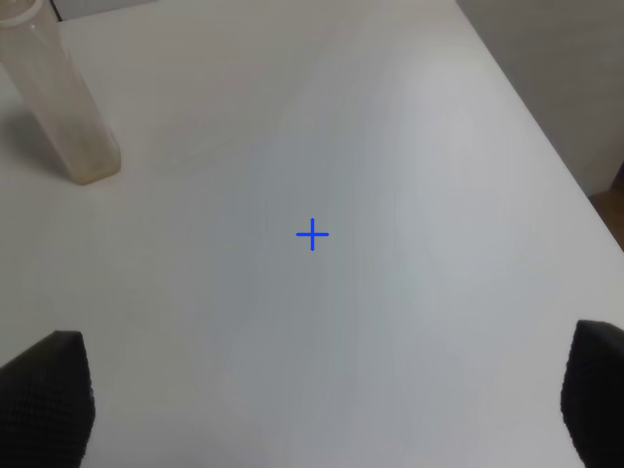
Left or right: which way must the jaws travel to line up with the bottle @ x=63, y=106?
left
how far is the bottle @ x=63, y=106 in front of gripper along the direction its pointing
~13.3 in
